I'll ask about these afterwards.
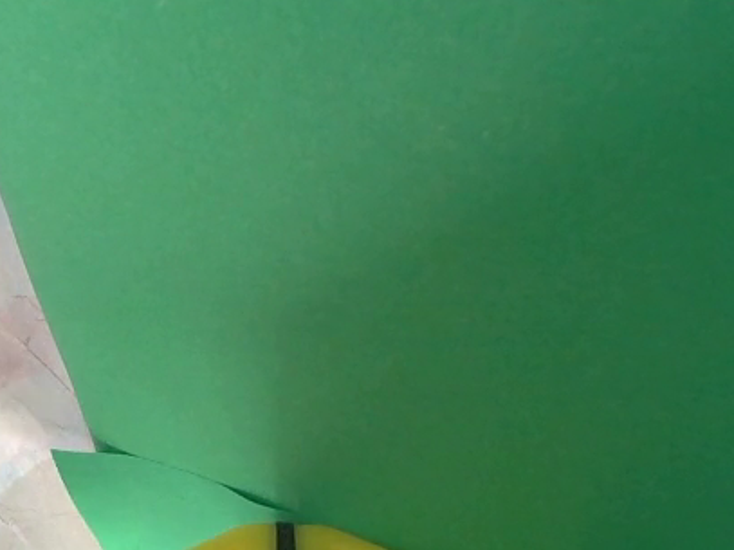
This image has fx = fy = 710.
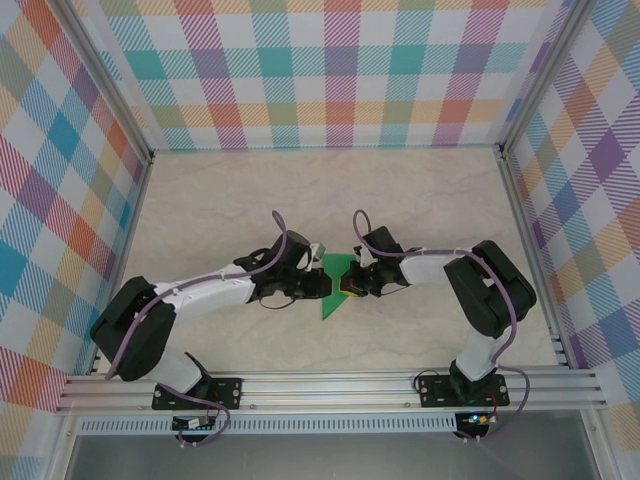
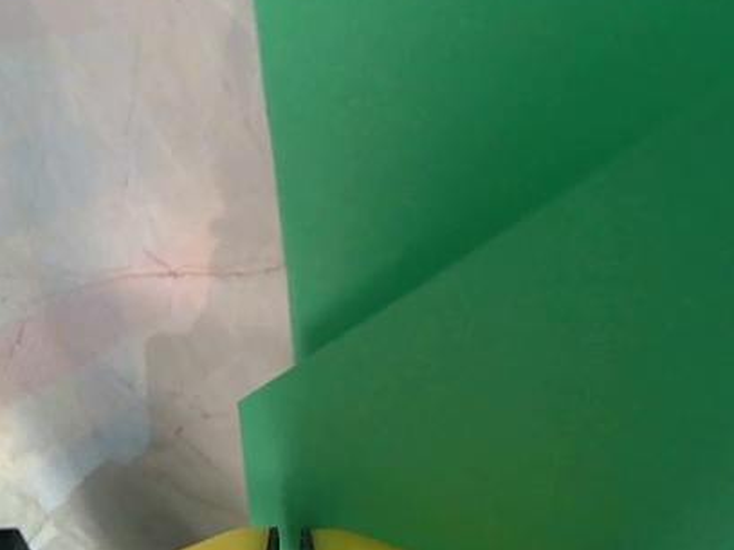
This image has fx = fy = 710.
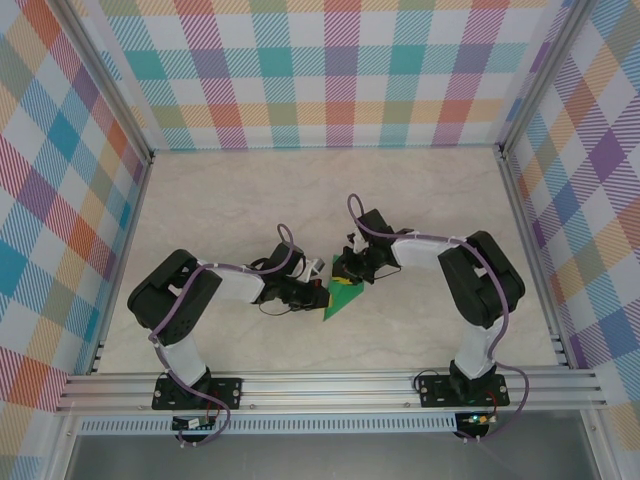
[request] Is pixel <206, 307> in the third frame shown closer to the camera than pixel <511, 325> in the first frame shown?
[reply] no
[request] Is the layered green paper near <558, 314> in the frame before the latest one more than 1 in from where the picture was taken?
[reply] yes
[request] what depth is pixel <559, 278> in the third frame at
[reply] around 2.5 in
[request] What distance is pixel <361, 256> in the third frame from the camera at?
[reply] around 3.3 in
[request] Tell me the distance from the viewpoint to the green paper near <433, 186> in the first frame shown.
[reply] around 2.5 in
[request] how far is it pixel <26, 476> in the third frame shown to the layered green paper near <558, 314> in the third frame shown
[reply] around 8.1 in
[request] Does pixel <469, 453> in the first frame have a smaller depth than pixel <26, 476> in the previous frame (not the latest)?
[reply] yes
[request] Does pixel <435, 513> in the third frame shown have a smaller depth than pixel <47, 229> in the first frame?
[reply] yes
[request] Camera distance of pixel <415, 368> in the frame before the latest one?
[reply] around 3.0 in
